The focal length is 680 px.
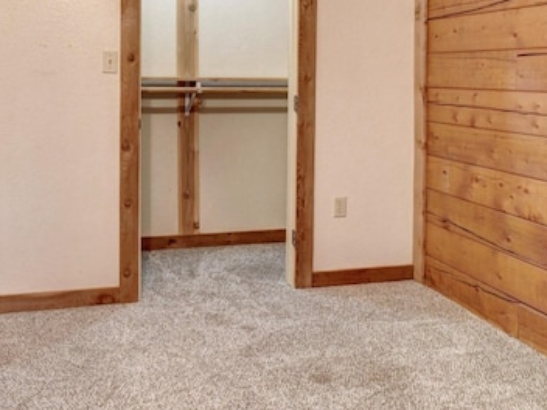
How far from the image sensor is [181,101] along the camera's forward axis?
4.36m

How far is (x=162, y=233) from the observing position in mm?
4438

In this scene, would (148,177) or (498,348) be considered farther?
(148,177)

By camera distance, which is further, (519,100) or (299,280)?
(299,280)

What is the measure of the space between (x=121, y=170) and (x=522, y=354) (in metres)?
1.90

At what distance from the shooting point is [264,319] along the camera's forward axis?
3149mm

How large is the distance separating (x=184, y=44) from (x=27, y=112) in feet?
4.96

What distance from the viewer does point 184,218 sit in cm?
447

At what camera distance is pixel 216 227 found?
4580mm

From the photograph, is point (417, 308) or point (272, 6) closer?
point (417, 308)

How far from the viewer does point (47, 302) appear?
318cm

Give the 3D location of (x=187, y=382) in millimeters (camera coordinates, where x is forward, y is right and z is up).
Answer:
(2454, -310, -630)

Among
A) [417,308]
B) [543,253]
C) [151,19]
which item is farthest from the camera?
[151,19]

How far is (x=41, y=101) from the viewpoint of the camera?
120 inches

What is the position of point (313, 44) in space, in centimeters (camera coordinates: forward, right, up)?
(345, 20, 82)

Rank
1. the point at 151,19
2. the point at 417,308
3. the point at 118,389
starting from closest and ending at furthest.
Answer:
the point at 118,389, the point at 417,308, the point at 151,19

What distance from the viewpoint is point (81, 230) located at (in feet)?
10.5

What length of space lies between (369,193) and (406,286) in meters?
0.52

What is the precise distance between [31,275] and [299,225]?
1.36 m

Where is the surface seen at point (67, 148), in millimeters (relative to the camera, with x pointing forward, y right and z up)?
(3128, -970, 266)

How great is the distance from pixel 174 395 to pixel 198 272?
1.56 m

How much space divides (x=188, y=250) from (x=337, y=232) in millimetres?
1170

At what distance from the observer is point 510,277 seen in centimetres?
304
